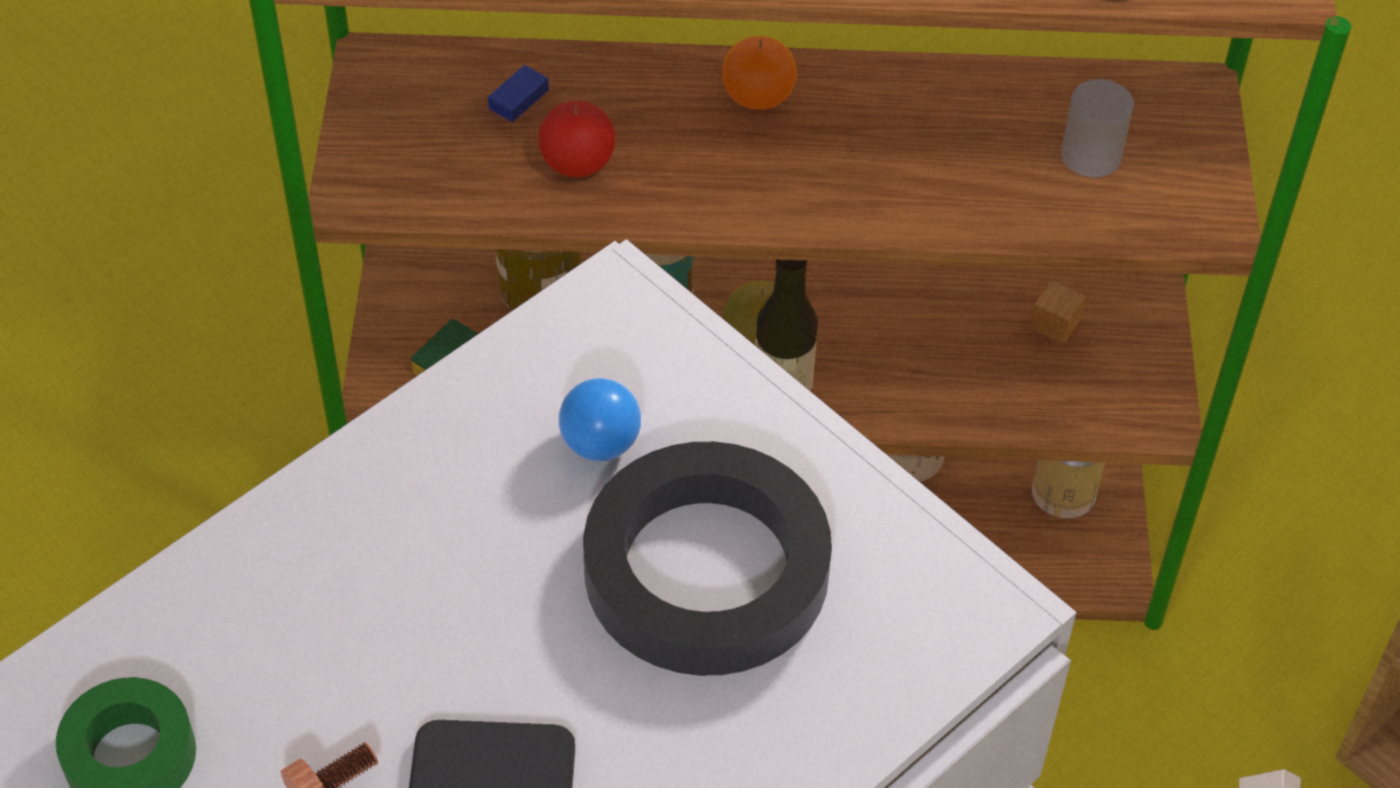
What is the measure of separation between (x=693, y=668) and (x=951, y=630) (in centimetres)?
12.1

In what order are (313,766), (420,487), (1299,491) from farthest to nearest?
(1299,491) > (420,487) > (313,766)

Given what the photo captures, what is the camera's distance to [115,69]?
3171 millimetres

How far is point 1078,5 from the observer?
1952mm

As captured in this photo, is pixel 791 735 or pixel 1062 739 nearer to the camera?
pixel 791 735

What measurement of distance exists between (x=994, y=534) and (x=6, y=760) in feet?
5.858

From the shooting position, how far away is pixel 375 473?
1145 millimetres

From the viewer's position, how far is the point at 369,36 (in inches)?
92.21

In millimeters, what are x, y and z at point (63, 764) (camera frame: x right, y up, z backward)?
(-274, -160, -1026)

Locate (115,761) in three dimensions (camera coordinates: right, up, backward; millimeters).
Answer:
(-257, -162, -1048)

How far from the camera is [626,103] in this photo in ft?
7.518

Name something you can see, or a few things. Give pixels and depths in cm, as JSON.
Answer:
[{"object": "bolt", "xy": [331, 772], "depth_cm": 102.5}, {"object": "ball", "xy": [599, 419], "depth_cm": 112.2}]

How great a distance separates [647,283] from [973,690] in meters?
0.282

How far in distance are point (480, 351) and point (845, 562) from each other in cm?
21.7

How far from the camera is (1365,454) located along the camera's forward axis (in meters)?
2.813

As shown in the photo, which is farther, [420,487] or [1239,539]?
[1239,539]

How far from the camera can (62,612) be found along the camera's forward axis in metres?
2.654

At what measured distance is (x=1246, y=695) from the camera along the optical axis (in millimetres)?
2611
